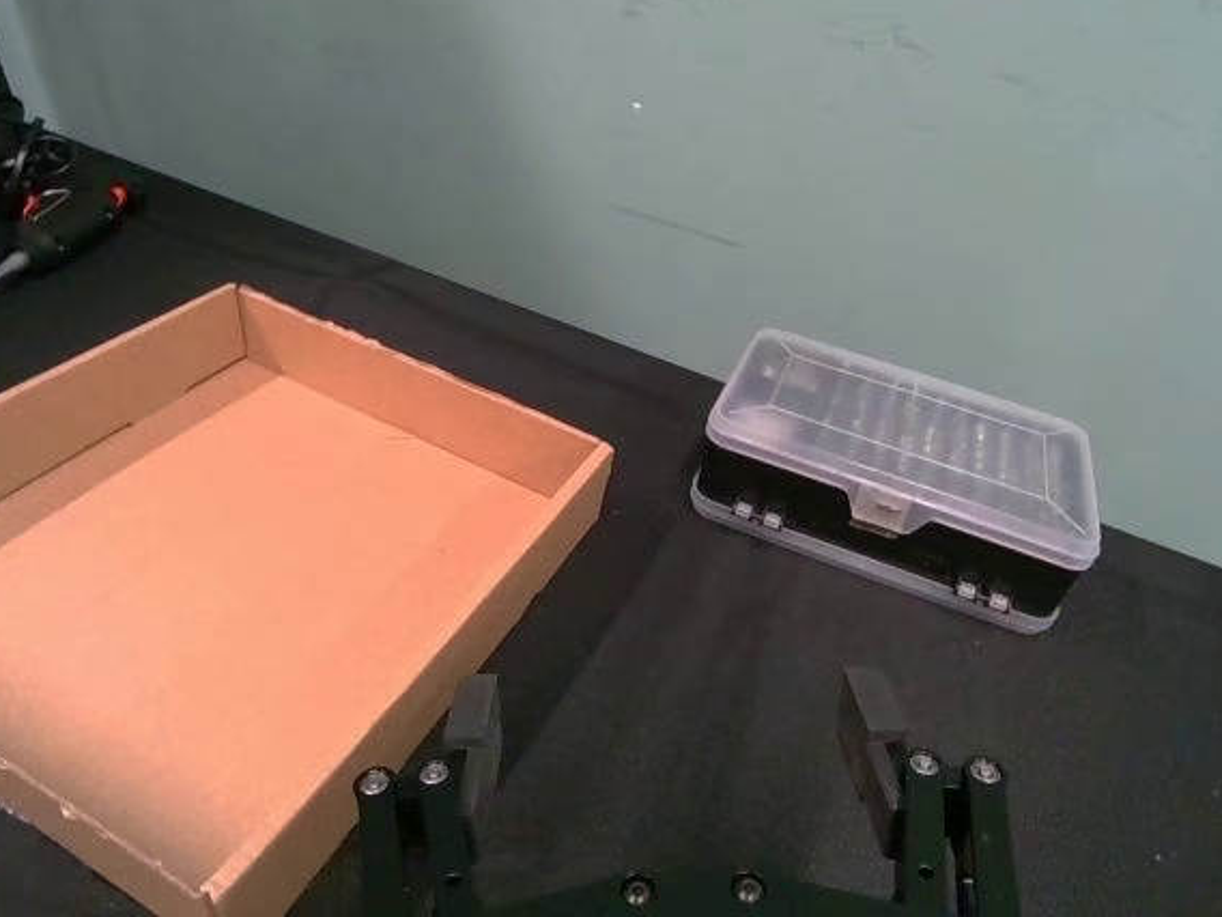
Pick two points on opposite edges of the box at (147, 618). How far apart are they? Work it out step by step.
Real size ≈ 20.8 cm
Opposite edges: (3, 804), (365, 339)
Size in the image = √((365 − 3)² + (804 − 339)²) = 589 px
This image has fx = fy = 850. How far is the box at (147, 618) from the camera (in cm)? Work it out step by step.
Depth = focal length × real size / size in the image = 850 × 20.8 / 589 = 30.0 cm
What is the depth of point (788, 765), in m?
0.280
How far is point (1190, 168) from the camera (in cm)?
53.0
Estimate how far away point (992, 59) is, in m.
0.550
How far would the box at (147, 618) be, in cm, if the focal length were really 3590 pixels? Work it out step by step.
Depth = focal length × real size / size in the image = 3590 × 20.8 / 589 = 126.8 cm
